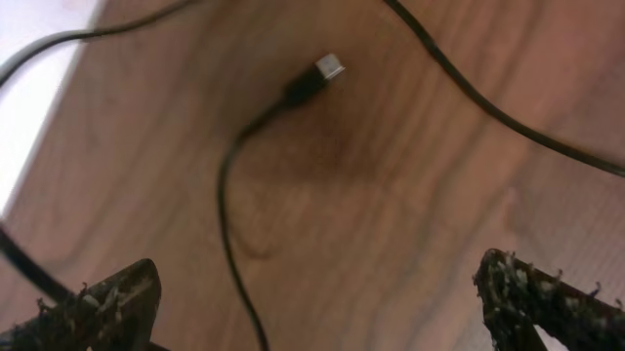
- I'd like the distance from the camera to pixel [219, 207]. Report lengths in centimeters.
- 21.6 cm
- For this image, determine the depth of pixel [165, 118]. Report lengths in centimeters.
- 23.1 cm
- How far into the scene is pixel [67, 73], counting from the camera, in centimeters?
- 26.0 cm
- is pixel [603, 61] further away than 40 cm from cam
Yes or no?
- no
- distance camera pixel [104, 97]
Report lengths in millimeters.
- 248 mm
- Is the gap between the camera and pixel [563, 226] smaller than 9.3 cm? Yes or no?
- no
